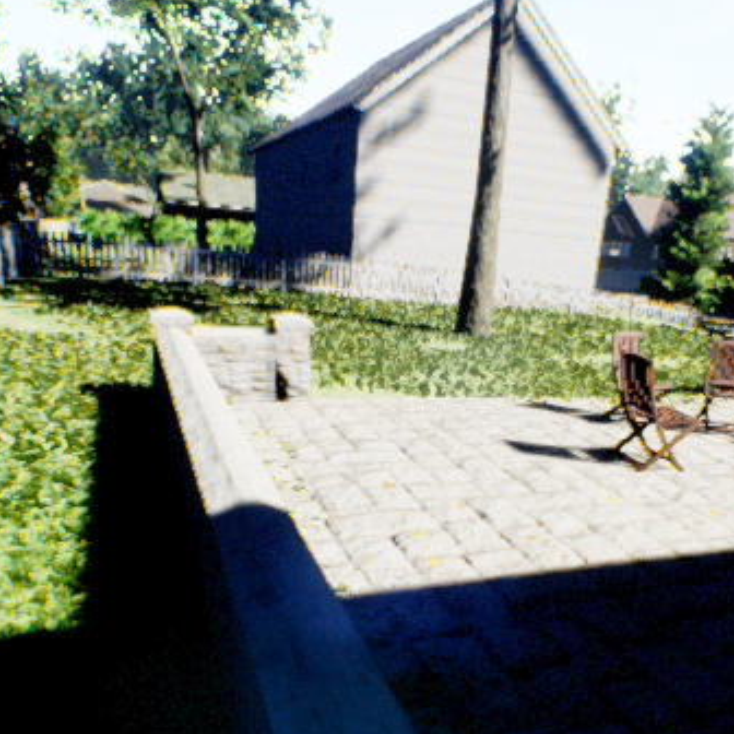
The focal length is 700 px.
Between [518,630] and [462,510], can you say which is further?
[462,510]

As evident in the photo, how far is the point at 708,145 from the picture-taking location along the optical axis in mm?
34001

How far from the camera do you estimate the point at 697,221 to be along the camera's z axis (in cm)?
3541

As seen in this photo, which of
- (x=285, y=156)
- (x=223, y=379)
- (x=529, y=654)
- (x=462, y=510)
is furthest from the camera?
(x=285, y=156)

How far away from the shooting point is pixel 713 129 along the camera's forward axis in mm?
34497

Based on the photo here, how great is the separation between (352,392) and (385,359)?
246 cm

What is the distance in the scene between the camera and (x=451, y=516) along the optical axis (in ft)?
17.4

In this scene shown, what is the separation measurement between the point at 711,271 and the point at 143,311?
2855 centimetres

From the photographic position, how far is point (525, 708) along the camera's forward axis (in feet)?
9.86

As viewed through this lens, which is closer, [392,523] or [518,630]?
[518,630]

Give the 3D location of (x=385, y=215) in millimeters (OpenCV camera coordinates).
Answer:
(786, -5114, 25320)

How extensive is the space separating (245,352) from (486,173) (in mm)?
9222

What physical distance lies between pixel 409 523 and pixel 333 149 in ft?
79.3

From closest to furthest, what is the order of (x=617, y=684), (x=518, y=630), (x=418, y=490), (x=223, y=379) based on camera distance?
(x=617, y=684) < (x=518, y=630) < (x=418, y=490) < (x=223, y=379)

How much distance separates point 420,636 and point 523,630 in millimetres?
595

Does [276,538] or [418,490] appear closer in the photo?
[276,538]

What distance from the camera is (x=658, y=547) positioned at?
490cm

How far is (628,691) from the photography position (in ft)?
10.4

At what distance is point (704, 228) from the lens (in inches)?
1396

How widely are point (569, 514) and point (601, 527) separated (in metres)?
0.31

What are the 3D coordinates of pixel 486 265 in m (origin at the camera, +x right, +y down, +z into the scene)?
(2.74, -2.20, 15.96)

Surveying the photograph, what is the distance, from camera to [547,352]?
14.4 m

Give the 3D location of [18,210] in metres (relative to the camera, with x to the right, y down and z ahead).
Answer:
(-11.16, -4.85, 24.85)
